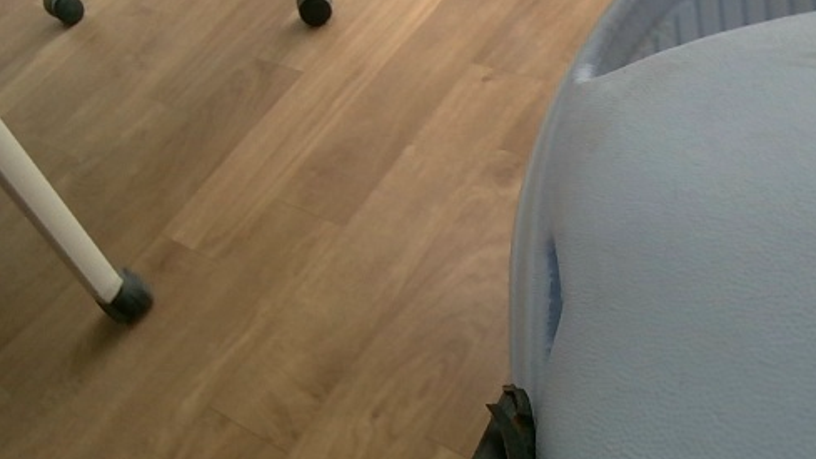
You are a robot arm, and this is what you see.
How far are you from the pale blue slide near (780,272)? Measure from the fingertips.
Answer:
About 4.6cm straight-line.
